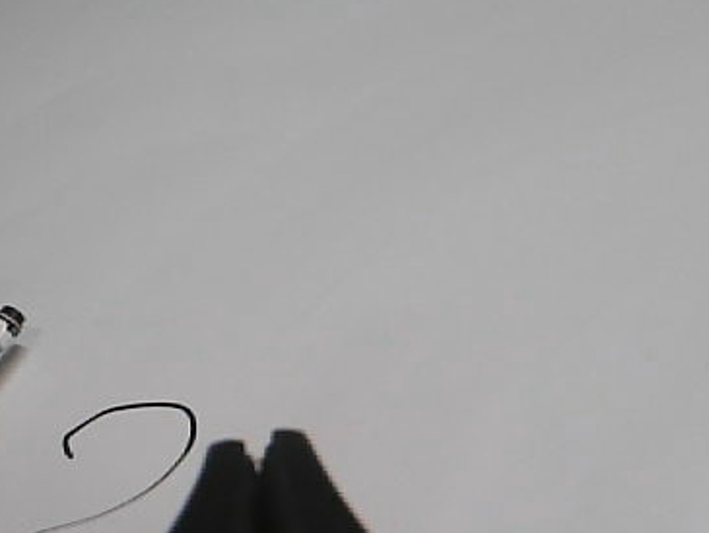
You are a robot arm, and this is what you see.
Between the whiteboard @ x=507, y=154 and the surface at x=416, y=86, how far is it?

Estimated: 7.9 cm.

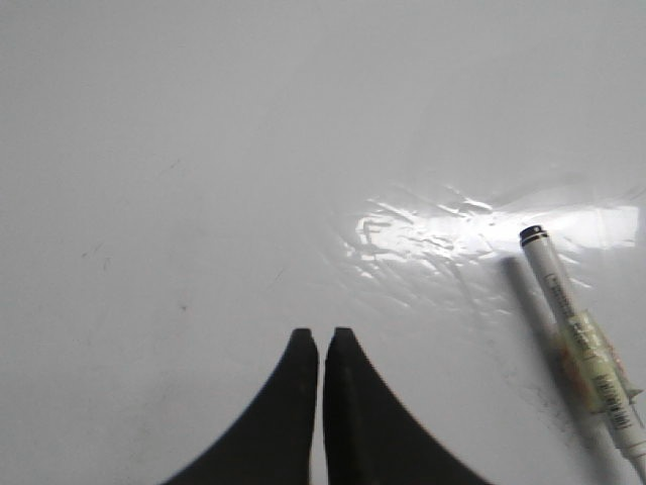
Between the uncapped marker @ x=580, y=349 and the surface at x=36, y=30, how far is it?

Estimated: 39.1 cm.

